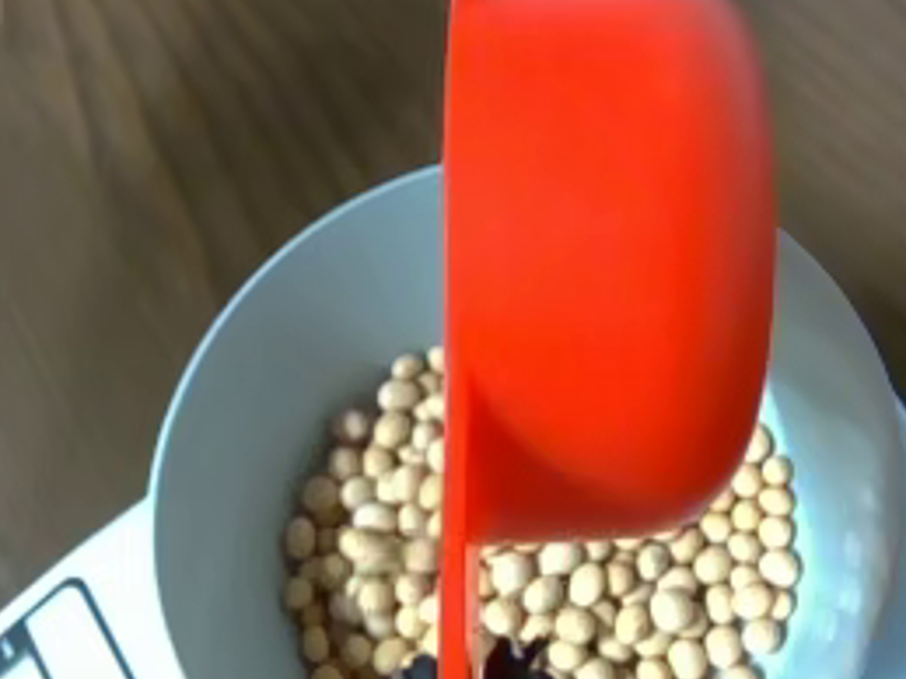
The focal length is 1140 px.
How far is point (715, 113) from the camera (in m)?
0.099
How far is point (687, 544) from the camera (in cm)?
20.6
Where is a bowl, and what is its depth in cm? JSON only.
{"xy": [337, 306], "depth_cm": 21.6}
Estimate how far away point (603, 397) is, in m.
0.096
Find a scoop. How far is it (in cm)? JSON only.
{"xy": [610, 204], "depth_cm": 9.5}
